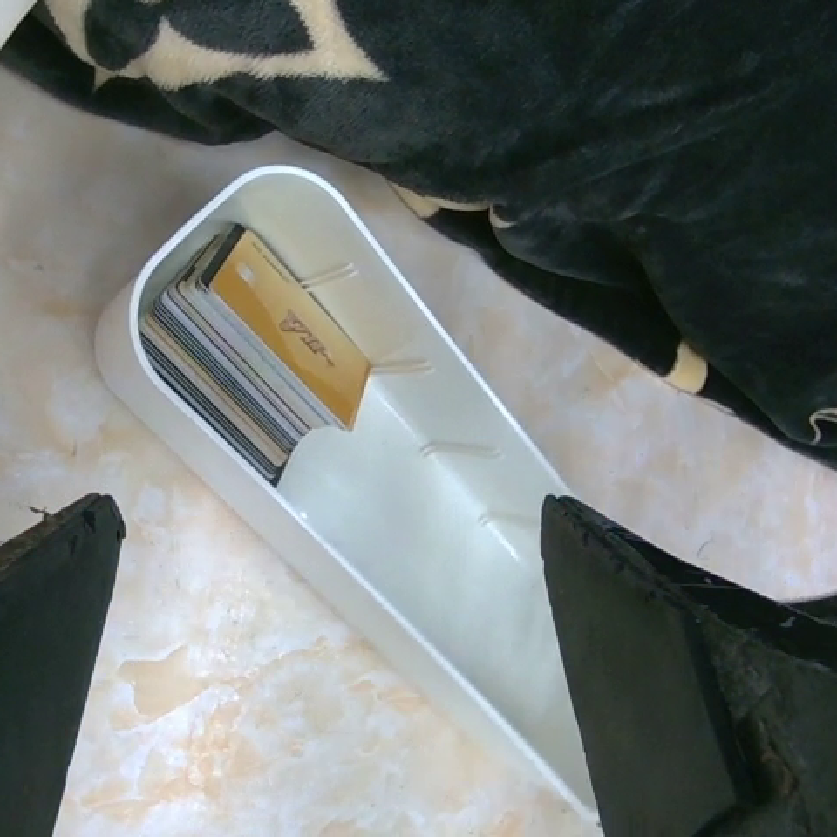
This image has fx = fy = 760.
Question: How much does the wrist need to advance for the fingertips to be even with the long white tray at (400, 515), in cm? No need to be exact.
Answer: Approx. 13 cm.

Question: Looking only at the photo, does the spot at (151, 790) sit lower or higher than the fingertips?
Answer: In the photo, the spot at (151, 790) appears lower than the fingertips.

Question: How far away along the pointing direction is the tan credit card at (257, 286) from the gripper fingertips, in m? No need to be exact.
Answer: It's 0.17 m.

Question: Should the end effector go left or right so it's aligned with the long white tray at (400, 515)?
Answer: Right, I think.

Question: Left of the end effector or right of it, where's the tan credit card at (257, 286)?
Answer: From what I can see, left.

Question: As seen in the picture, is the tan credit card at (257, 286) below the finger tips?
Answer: No.

